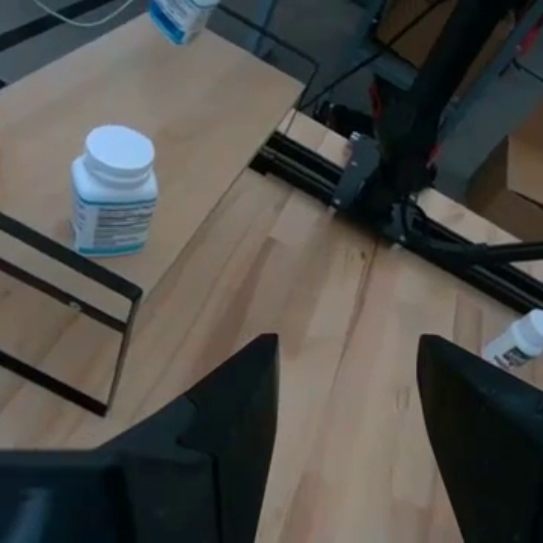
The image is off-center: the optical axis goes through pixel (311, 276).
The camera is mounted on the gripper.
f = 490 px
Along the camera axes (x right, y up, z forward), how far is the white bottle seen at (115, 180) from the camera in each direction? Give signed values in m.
[-0.115, 0.057, 0.287]

